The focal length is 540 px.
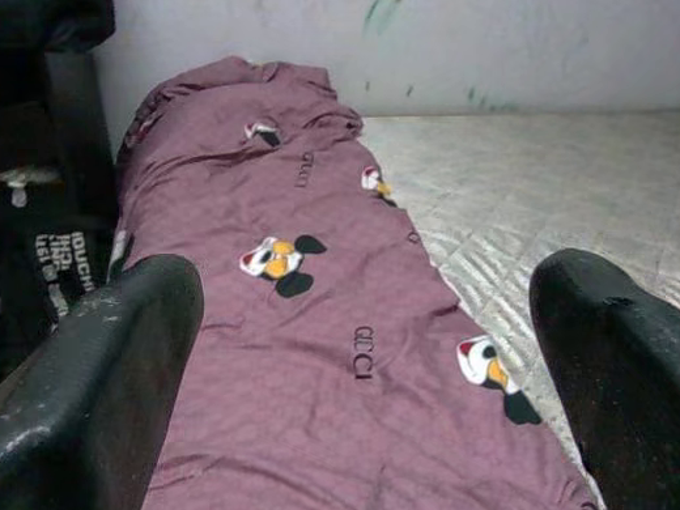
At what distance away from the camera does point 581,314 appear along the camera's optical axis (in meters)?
0.082

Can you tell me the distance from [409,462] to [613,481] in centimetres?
45.0

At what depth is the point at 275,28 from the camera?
4.089ft

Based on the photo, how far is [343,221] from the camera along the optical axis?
2.829ft

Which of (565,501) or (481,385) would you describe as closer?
(565,501)

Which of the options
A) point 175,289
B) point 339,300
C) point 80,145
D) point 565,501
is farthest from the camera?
point 80,145

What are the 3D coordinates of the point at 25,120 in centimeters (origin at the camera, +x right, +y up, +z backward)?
(-54.1, 23.0, -90.4)

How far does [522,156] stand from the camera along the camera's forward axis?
1.217m

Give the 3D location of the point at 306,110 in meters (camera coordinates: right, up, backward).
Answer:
(-0.074, 0.319, -1.172)

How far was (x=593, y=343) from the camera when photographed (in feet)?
0.258

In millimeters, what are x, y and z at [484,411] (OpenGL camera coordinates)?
(148, -161, -546)

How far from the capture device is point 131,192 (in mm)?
959

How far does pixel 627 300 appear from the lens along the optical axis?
0.248 ft

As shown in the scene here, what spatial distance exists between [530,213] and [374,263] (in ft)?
1.211

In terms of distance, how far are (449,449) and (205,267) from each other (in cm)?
41.5

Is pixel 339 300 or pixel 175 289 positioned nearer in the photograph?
pixel 175 289

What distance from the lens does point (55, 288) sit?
1.006m

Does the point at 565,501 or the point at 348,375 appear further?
the point at 348,375

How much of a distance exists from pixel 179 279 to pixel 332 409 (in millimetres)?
480

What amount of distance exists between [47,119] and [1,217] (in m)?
0.214

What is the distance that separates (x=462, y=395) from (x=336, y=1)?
102.5 centimetres

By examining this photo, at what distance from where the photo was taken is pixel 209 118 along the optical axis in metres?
1.087

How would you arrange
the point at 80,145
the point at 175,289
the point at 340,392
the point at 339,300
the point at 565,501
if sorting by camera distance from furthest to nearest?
the point at 80,145, the point at 339,300, the point at 340,392, the point at 565,501, the point at 175,289
